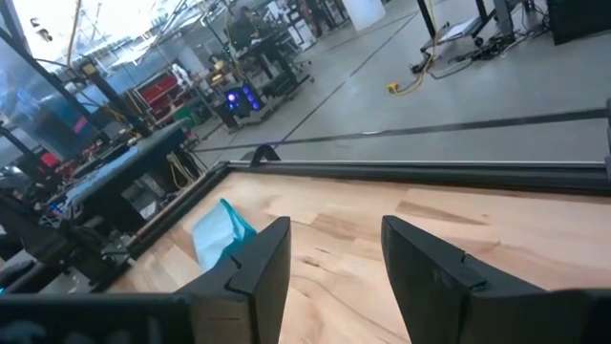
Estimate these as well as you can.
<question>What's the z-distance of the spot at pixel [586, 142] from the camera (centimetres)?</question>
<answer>136cm.</answer>
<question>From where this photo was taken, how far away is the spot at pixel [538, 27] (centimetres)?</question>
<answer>239cm.</answer>
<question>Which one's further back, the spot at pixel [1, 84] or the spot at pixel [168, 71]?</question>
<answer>The spot at pixel [168, 71].</answer>
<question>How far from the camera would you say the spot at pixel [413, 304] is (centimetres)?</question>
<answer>8cm.</answer>
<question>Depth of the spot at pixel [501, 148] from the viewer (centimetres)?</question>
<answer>162cm.</answer>
